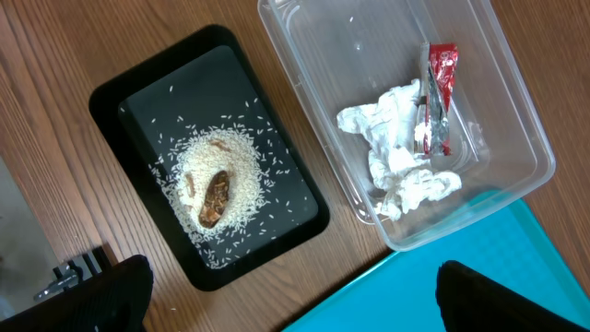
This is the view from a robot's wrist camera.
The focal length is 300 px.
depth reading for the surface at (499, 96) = 315 millimeters.
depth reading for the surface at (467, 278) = 80 millimeters.
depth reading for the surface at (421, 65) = 341 millimeters.
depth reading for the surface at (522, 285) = 405 millimeters.
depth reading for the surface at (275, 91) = 376 millimeters.
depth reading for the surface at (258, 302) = 396 millimeters.
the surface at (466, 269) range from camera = 84 millimeters.
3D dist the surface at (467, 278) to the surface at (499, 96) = 308 millimeters.
